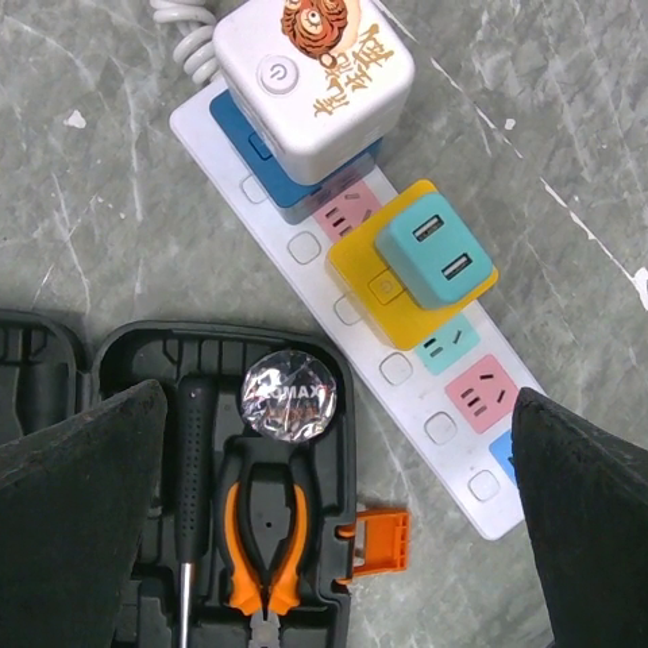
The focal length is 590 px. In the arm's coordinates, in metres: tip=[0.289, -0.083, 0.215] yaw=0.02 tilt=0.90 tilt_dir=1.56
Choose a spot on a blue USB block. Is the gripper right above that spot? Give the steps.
Blue USB block: pixel (436, 257)
Spot straight below the gripper: (339, 362)
Error right in the image ≈ 0.037 m
Error up in the image ≈ 0.045 m
Image right, in the arm's axes = (cos(yaw), sin(yaw)) = (cos(0.02), sin(0.02)) = (1.000, 0.020)
Image up, in the arm's axes = (-sin(yaw), cos(yaw)) = (-0.020, 1.000)
Move = error right × image right + error up × image up = 0.037 × (1.000, 0.020) + 0.045 × (-0.020, 1.000) = (0.036, 0.046) m
Goal = tip + move = (0.289, -0.083) + (0.036, 0.046) = (0.325, -0.037) m
Length of the move = √(0.036² + 0.046²) = 0.058 m
Lined up (within 0.02 m)? 0.058 ≥ 0.02, so no
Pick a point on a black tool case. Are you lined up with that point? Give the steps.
Black tool case: pixel (7, 354)
Spot straight below the gripper: (339, 362)
Error right in the image ≈ -0.188 m
Error up in the image ≈ 0.003 m
Image right, in the arm's axes = (cos(yaw), sin(yaw)) = (cos(0.02), sin(0.02)) = (1.000, 0.020)
Image up, in the arm's axes = (-sin(yaw), cos(yaw)) = (-0.020, 1.000)
Move = error right × image right + error up × image up = -0.188 × (1.000, 0.020) + 0.003 × (-0.020, 1.000) = (-0.188, -0.001) m
Goal = tip + move = (0.289, -0.083) + (-0.188, -0.001) = (0.101, -0.084) m
Length of the move = √((-0.188)² + (-0.001)²) = 0.188 m
Lined up (within 0.02 m)? 0.188 ≥ 0.02, so no
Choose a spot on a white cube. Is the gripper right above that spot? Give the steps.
White cube: pixel (313, 57)
Spot straight below the gripper: (339, 362)
Error right in the image ≈ -0.010 m
Error up in the image ≈ 0.111 m
Image right, in the arm's axes = (cos(yaw), sin(yaw)) = (cos(0.02), sin(0.02)) = (1.000, 0.020)
Image up, in the arm's axes = (-sin(yaw), cos(yaw)) = (-0.020, 1.000)
Move = error right × image right + error up × image up = -0.010 × (1.000, 0.020) + 0.111 × (-0.020, 1.000) = (-0.012, 0.111) m
Goal = tip + move = (0.289, -0.083) + (-0.012, 0.111) = (0.277, 0.028) m
Length of the move = √((-0.012)² + 0.111²) = 0.112 m
Lined up (within 0.02 m)? 0.112 ≥ 0.02, so no
